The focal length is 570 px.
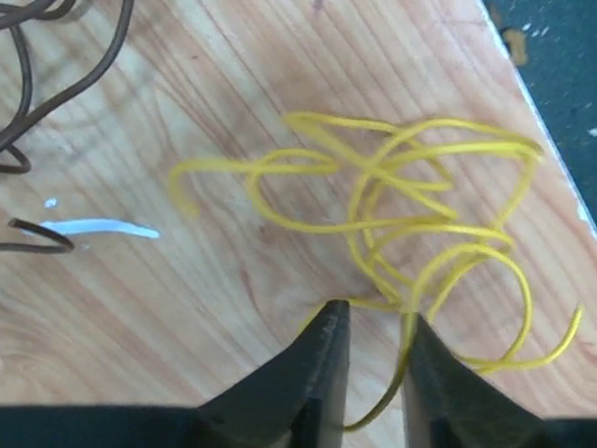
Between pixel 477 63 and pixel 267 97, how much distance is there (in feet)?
0.16

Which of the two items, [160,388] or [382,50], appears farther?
[160,388]

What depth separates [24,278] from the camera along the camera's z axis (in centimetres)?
16.1

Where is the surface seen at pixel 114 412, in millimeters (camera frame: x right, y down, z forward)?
(-11, 12, 36)

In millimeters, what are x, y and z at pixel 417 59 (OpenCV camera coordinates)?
(27, -37, 128)

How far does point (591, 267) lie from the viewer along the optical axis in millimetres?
149

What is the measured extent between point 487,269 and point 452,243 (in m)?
0.01

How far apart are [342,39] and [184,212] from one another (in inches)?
2.30

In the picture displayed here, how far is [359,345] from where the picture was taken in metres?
0.17

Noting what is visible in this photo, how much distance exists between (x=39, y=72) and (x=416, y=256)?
0.327 feet

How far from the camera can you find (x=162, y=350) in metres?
0.17

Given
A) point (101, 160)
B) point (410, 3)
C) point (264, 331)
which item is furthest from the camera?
point (264, 331)

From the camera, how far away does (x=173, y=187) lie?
0.15 metres

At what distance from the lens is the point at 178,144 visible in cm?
14.1

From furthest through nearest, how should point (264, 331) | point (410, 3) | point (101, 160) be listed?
1. point (264, 331)
2. point (101, 160)
3. point (410, 3)

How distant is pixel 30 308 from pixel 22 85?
0.208 ft

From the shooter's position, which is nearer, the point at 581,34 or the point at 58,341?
the point at 581,34

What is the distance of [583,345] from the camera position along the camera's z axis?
6.35 inches

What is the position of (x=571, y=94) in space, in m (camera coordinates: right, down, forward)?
(0.075, -0.036, 0.147)

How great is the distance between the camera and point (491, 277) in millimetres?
152

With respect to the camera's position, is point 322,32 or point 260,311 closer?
point 322,32

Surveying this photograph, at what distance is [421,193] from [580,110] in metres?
0.05

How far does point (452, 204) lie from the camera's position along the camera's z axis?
14.3 centimetres
